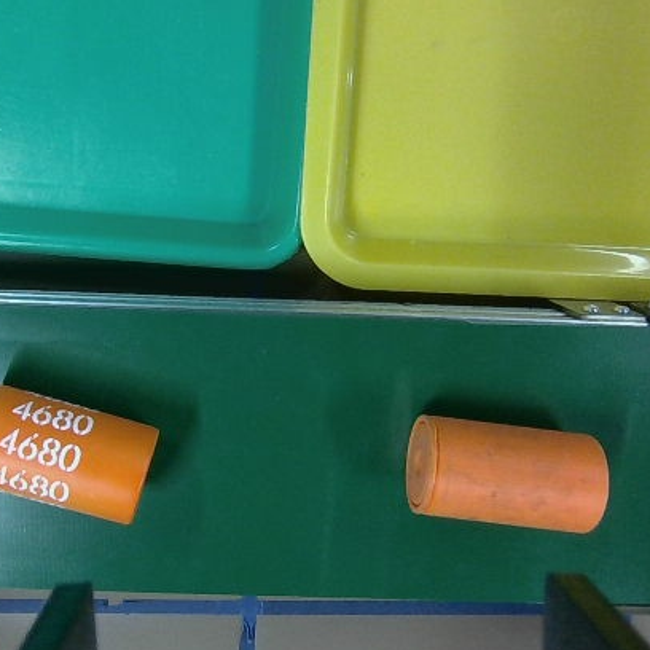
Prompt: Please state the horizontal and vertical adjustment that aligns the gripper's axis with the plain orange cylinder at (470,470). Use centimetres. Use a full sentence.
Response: The in-plane displacement from the gripper axis to the plain orange cylinder at (470,470) amounts to 8.2cm right and 2.5cm down.

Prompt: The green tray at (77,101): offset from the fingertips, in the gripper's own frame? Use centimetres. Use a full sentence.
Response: The fingertips will meet the green tray at (77,101) after a gripper-frame move of 10.7cm left, 14.9cm up and 24.0cm forward.

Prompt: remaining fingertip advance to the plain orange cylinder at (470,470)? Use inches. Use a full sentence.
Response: Along where the gripper points, the separation between its tips and the plain orange cylinder at (470,470) is 6.7in.

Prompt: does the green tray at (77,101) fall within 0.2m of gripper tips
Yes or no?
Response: no

